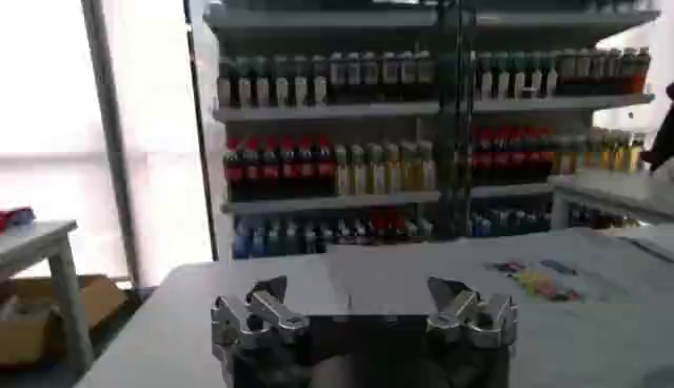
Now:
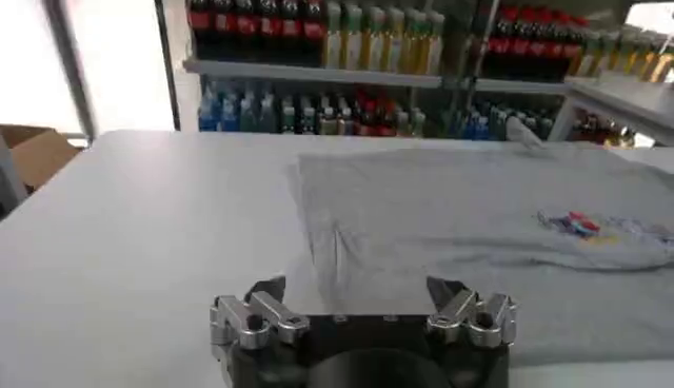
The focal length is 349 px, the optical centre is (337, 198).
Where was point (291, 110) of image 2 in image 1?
[312, 234]
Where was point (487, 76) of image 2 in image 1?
[479, 185]
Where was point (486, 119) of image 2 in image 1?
[488, 221]
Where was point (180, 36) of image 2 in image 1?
[219, 187]
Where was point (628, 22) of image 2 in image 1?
[594, 126]
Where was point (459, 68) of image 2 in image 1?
[453, 181]
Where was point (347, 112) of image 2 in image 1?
[362, 230]
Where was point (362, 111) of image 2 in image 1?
[375, 228]
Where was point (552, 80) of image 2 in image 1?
[538, 181]
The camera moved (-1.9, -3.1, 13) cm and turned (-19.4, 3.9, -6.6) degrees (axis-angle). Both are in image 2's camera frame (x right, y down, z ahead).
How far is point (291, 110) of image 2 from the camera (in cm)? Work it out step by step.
Match in image 1: (312, 234)
Lens distortion: small
With the camera's turn undone = (312, 234) rotated by (19.4, -3.9, 6.6) degrees = (290, 109)
Shift in x = 290 - 291 = -1 px, too small to triangulate
Depth by eye ~ 125.6 cm
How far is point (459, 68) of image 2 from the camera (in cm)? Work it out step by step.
Match in image 1: (453, 181)
Lens distortion: small
With the camera's turn undone = (453, 181) rotated by (19.4, -3.9, 6.6) degrees = (442, 71)
Shift in x = 442 - 459 = -17 px
Pixels from centre = 442 - 337 = 105 px
Depth = (focal length * move right - pixels from centre * move ahead) / shift = (349 * (-1.9) - 105 * 13) / (-17) = (-663.1 - 1365) / (-17) = -2028.1 / (-17) = 119.3 cm
